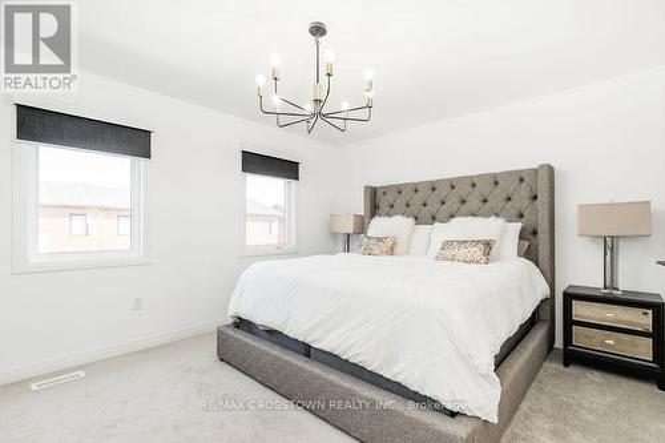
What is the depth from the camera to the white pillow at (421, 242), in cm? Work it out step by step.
Opposite edges: (423, 224), (416, 255)
Actual size across the view: about 33.0 cm
Apparent size = sqrt((423 - 416)^2 + (255 - 224)^2) = 32 px
Focal length: about 310 px
Depth = focal length * actual size / apparent size = 310 * 33.0 / 32 = 319.7 cm
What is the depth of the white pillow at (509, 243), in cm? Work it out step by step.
Opposite edges: (512, 221), (506, 259)
Actual size across the view: about 32.5 cm
Apparent size = sqrt((512 - 506)^2 + (259 - 221)^2) = 38 px
Depth = focal length * actual size / apparent size = 310 * 32.5 / 38 = 265.1 cm
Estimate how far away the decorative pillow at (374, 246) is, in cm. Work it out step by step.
Opposite edges: (359, 244), (394, 246)
Actual size across the view: about 36.2 cm
Apparent size = sqrt((394 - 359)^2 + (246 - 244)^2) = 35 px
Depth = focal length * actual size / apparent size = 310 * 36.2 / 35 = 320.6 cm
